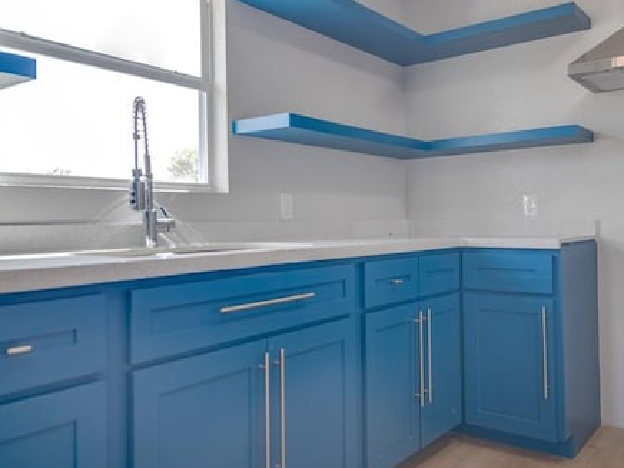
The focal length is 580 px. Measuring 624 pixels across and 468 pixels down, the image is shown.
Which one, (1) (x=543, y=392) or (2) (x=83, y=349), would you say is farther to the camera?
(1) (x=543, y=392)

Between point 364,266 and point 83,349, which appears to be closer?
point 83,349

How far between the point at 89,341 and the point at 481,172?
247 cm

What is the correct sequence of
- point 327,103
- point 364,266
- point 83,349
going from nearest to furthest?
point 83,349 → point 364,266 → point 327,103

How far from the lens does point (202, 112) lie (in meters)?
2.38

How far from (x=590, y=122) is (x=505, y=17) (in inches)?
25.9

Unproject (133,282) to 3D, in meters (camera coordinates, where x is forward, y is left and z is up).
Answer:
(1.30, 0.39, -0.11)

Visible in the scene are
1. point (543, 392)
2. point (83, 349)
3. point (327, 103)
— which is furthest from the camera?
point (327, 103)

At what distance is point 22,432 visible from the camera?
43.5 inches

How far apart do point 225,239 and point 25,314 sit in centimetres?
123

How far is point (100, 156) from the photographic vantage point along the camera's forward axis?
2020 mm

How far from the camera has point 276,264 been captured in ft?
5.46

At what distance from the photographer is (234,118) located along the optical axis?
2399mm

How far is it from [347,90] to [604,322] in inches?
67.7

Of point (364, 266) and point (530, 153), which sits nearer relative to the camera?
point (364, 266)

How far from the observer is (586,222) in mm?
2851

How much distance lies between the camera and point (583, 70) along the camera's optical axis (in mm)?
2385

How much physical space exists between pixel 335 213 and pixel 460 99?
3.34 ft

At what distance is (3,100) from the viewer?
1760 millimetres

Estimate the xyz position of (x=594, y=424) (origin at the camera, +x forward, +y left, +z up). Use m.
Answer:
(2.75, -1.33, -0.89)

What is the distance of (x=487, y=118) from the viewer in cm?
315

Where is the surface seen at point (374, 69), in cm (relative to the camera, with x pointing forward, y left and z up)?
(323, -35, 92)

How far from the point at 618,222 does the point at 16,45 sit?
103 inches
